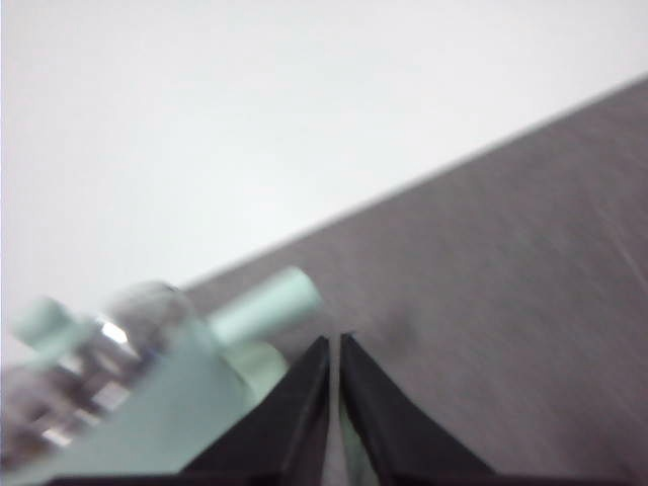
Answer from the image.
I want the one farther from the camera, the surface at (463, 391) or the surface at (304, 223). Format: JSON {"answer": "surface at (304, 223)"}
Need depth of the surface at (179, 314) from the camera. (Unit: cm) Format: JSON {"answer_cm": 29.9}
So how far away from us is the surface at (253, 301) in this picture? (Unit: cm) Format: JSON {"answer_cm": 31.4}
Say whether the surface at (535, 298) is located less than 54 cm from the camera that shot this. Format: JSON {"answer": true}
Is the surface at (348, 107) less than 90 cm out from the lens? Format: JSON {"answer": true}
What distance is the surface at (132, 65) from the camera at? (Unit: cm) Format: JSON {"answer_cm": 67.9}
